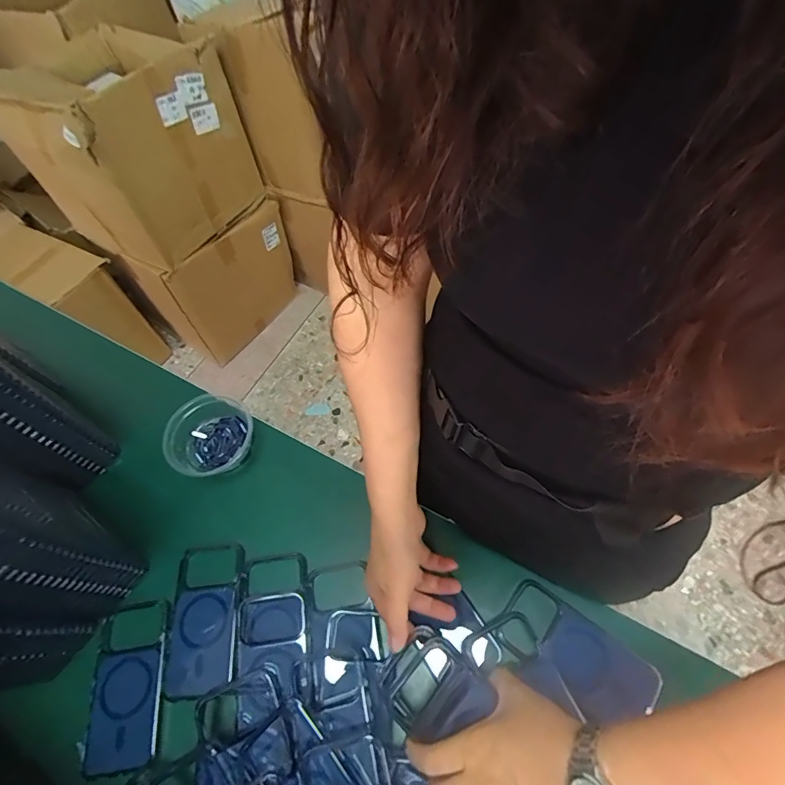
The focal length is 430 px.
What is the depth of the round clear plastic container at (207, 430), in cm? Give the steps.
Endpoints: (162, 437), (253, 437)
True size: about 11.8 cm
Apparent size = 253 - 162 = 91 px
Distance from the camera = focal length * true size / apparent size = 430 * 11.8 / 91 = 55.8 cm
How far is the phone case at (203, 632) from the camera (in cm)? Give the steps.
Endpoints: (211, 546), (195, 700)
True size: about 17.3 cm
Apparent size = sqrt((211 - 195)^2 + (700 - 546)^2) = 155 px
Distance from the camera = focal length * true size / apparent size = 430 * 17.3 / 155 = 48.0 cm
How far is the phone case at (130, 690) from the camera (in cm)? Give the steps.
Endpoints: (132, 604), (116, 775)
True size: about 18.2 cm
Apparent size = sqrt((132 - 116)^2 + (775 - 604)^2) = 172 px
Distance from the camera = focal length * true size / apparent size = 430 * 18.2 / 172 = 45.5 cm
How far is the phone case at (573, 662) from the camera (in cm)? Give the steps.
Endpoints: (503, 609), (650, 712)
True size: about 18.4 cm
Apparent size = sqrt((650 - 503)^2 + (712 - 609)^2) = 179 px
Distance from the camera = focal length * true size / apparent size = 430 * 18.4 / 179 = 44.2 cm
